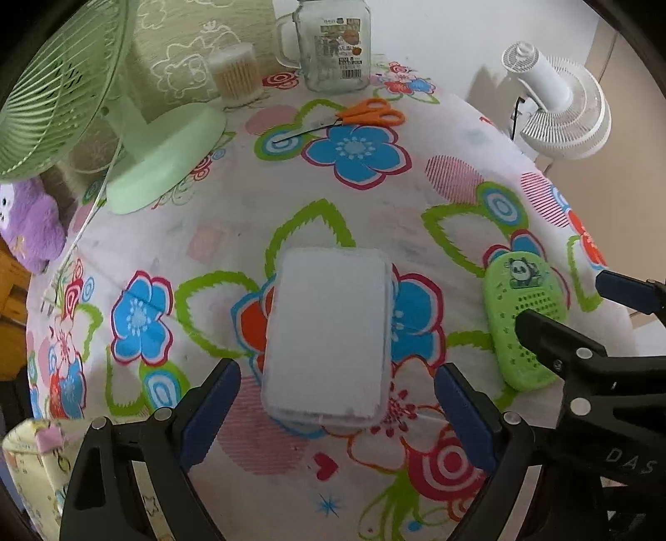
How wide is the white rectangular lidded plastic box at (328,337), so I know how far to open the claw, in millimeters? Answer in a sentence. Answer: The physical width of the white rectangular lidded plastic box at (328,337) comes out to 57 mm.
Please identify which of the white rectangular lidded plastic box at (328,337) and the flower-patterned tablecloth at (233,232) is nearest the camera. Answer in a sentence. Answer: Of the flower-patterned tablecloth at (233,232) and the white rectangular lidded plastic box at (328,337), the one nearer the lens is the white rectangular lidded plastic box.
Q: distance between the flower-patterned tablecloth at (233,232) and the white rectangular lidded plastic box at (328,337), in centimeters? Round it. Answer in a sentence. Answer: The flower-patterned tablecloth at (233,232) and the white rectangular lidded plastic box at (328,337) sit about 11 cm from each other.
